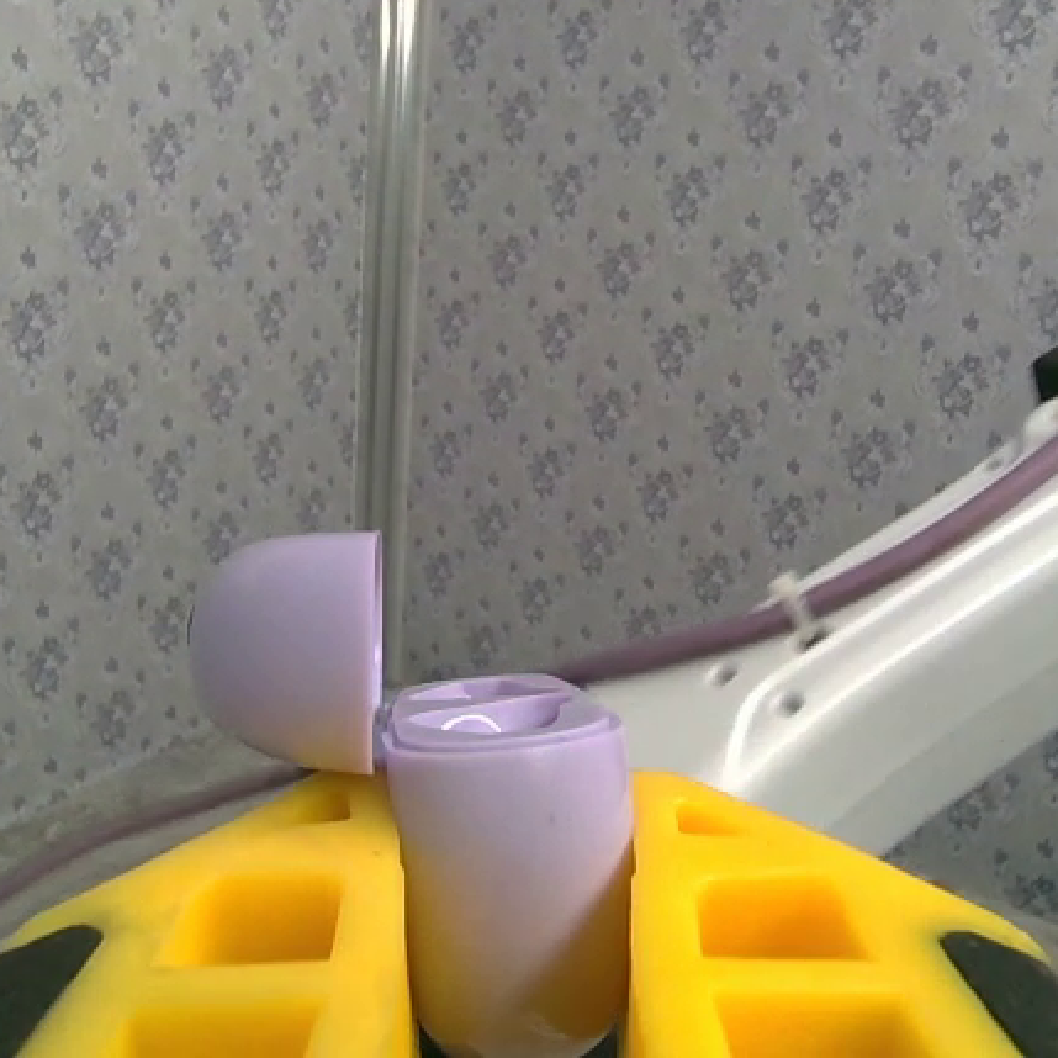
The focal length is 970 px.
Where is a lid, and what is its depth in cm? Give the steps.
Position in the image: (292, 644)
Opposite edges: (286, 536), (286, 760)
Apparent size = 760 − 536 = 224 px
Physical size ≈ 1.9 cm
Depth = focal length × physical size / apparent size = 970 × 1.9 / 224 = 8.2 cm
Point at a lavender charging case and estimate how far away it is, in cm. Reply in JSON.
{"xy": [496, 837], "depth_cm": 7.2}
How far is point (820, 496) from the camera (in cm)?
79.3
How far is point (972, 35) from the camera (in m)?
0.688
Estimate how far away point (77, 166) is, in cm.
69.2
